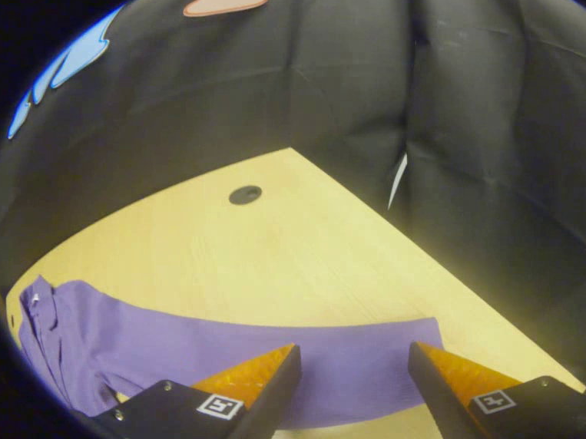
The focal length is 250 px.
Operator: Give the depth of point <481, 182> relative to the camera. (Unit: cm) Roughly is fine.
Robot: 40 cm
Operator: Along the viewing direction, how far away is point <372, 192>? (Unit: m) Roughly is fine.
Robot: 0.66 m
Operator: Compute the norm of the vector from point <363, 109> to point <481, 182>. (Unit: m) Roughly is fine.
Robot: 0.31 m
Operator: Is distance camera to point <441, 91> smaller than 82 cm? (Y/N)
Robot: Y
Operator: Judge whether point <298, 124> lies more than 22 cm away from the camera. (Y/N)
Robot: Y
